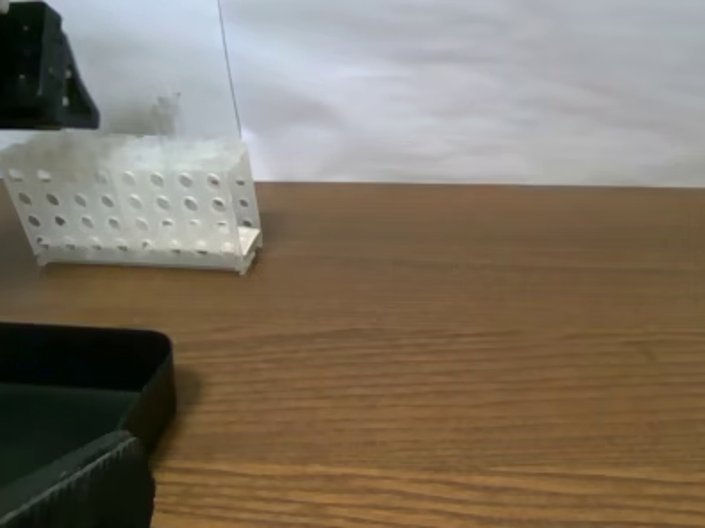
measured depth of the spot at (241, 29): 577 mm
camera range to the spot at (143, 93): 621 mm
lens-to-spot at (464, 352) distance: 375 mm
distance from camera to the spot at (88, 493): 84 mm
